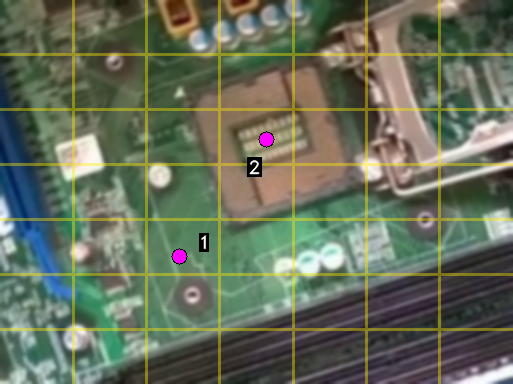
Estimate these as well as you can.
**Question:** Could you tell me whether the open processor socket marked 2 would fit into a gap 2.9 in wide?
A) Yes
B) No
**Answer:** A

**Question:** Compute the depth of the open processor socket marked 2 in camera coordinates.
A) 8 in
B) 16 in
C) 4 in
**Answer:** A

